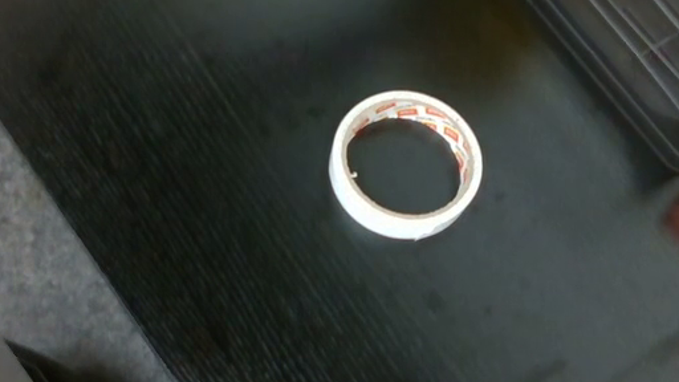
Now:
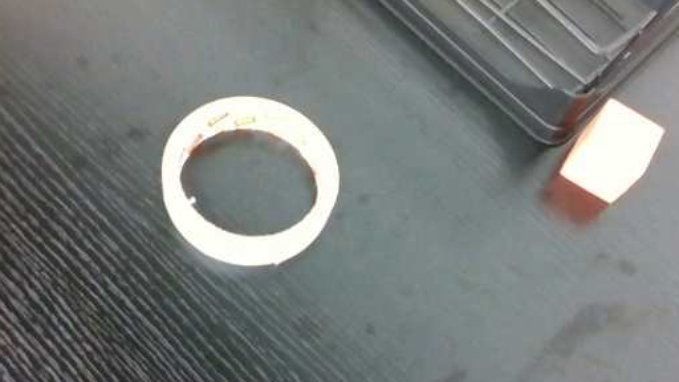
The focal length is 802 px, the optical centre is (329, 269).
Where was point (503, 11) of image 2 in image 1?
[656, 45]
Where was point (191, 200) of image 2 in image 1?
[353, 175]
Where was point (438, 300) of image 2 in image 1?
[552, 296]
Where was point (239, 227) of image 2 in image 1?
[389, 204]
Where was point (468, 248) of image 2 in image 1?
[587, 255]
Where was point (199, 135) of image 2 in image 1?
[366, 119]
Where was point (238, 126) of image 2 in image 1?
[400, 116]
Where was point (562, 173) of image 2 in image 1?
out of view
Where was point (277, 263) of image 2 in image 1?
[416, 240]
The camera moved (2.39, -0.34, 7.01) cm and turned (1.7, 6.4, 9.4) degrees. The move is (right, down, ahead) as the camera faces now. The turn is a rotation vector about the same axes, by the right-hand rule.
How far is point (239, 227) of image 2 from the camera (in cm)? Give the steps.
In image 1: (389, 204)
Lens distortion: small
Corrected for the turn = (389, 204) rotated by (-1.7, -6.4, -9.4) degrees = (290, 226)
Parallax in x = 290 - 239 = 51 px
Pixels from centre = 290 - 329 = -39 px
Depth = (focal length × move right - pixels from centre × move ahead) / parallax = (802 × 2.39 - (-39) × 7.01) / 51 = (1916.78 - (-273.39)) / 51 = 2190.17 / 51 = 42.9 cm
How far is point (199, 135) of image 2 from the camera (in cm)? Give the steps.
In image 1: (366, 119)
Lens distortion: small
Corrected for the turn = (366, 119) rotated by (-1.7, -6.4, -9.4) degrees = (254, 146)
Parallax in x = 254 - 199 = 55 px
Pixels from centre = 254 - 329 = -75 px
Depth = (focal length × move right - pixels from centre × move ahead) / parallax = (802 × 2.39 - (-75) × 7.01) / 55 = (1916.78 - (-525.75)) / 55 = 2442.53 / 55 = 44.4 cm
